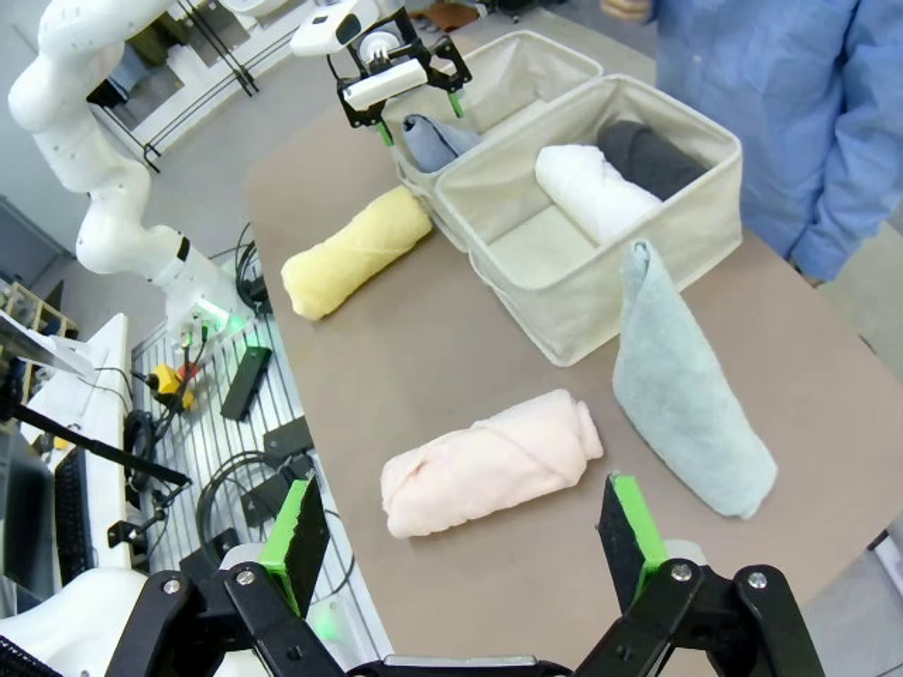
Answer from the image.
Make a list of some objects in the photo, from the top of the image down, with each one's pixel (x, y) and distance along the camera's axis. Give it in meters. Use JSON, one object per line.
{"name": "beige fabric storage bin", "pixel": [515, 75], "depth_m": 0.726}
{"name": "blue-gray rolled towel", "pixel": [432, 145], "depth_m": 0.576}
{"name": "dark gray rolled towel", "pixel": [642, 157], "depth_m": 0.547}
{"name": "white rolled towel", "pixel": [582, 181], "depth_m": 0.560}
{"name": "yellow rolled towel", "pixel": [318, 279], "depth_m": 0.672}
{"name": "beige fabric storage bin", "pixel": [565, 291], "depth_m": 0.446}
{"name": "light blue rolled towel", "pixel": [669, 381], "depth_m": 0.383}
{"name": "pink rolled towel", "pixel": [543, 444], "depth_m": 0.442}
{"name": "black keyboard", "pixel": [72, 523], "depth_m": 0.848}

